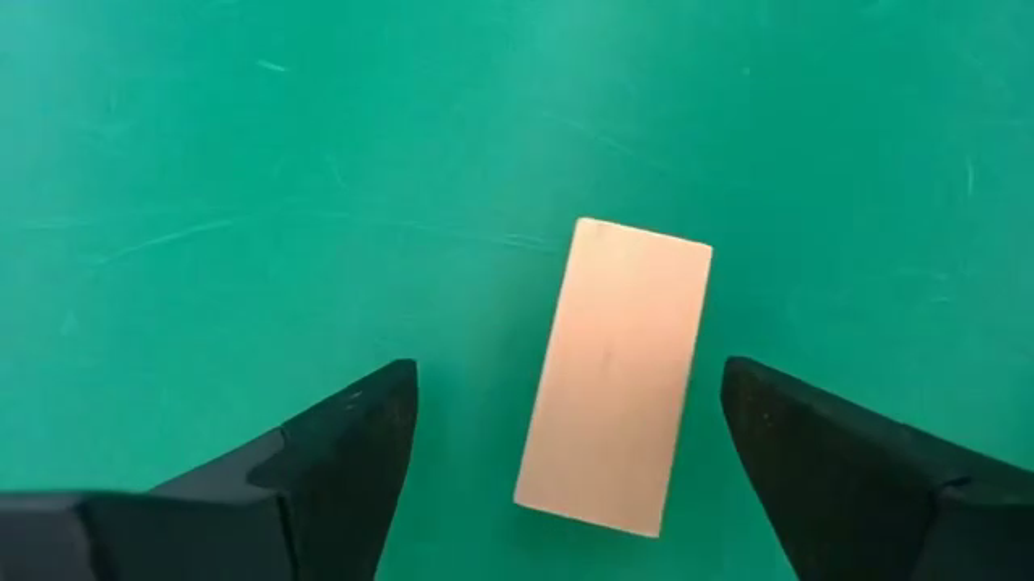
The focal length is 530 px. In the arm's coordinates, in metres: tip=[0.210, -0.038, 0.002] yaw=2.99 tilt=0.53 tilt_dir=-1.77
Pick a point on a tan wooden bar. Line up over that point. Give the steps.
Tan wooden bar: at (616, 376)
Going straight down, the gripper lands at: (569, 386)
Gap right in the picture ≈ 0.008 m
Gap up in the picture ≈ 0.002 m
Picture right, in the arm's axes = (cos(yaw), sin(yaw)) = (cos(2.99), sin(2.99)) = (-0.989, 0.151)
Picture up, in the arm's axes = (-sin(yaw), cos(yaw)) = (-0.151, -0.989)
Move = gap right · picture right + gap up · picture up = 0.008 · (-0.989, 0.151) + 0.002 · (-0.151, -0.989) = (-0.008, -0.001) m
New position = tip + move = (0.210, -0.038) + (-0.008, -0.001) = (0.202, -0.039) m
Length of the move = √((-0.008)² + (-0.001)²) = 0.008 m
Lined up before moving (within 0.02 m)? 0.008 < 0.02, so yes
